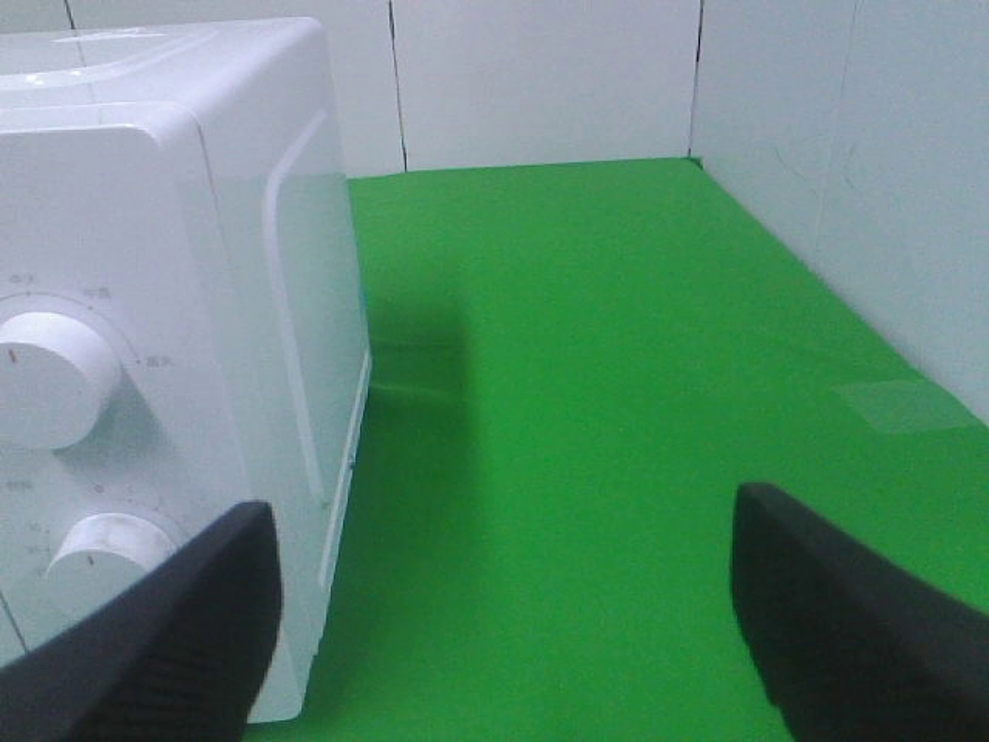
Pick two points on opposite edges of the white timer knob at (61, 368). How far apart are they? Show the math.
True size ≈ 3.8 cm
Opposite edges: (61, 316), (61, 447)
Size in pixels = 447 − 316 = 131 px
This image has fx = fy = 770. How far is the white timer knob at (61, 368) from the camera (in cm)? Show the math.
Distance from the camera = focal length × true size / size in pixels = 770 × 3.8 / 131 = 22.3 cm
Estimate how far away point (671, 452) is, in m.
0.47
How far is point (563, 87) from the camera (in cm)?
86.4
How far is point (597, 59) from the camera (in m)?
0.85
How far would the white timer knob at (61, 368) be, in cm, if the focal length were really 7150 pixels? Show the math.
Distance from the camera = focal length × true size / size in pixels = 7150 × 3.8 / 131 = 207.4 cm
